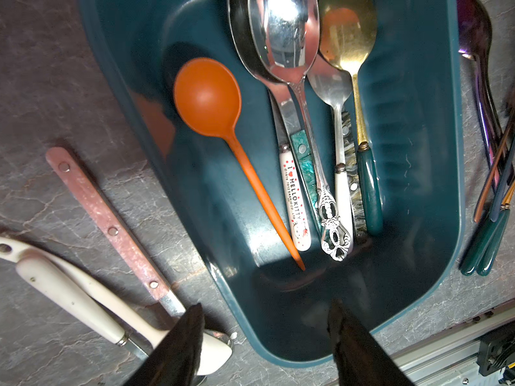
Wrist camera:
Query: fingertips to the orange plastic spoon at column 207, row 97, full move in tool frame pls
A. left: 1 inch, down: 3 inches, forward: 3 inches
B. left: 1 inch, up: 3 inches, forward: 3 inches
C. right: 1 inch, up: 3 inches, forward: 3 inches
D. right: 1 inch, down: 3 inches, forward: 3 inches
Result: B
Query: What is the distance that the fingertips are from the white ceramic spoon at column 101, row 286?
A. 3 inches
B. 5 inches
Result: B
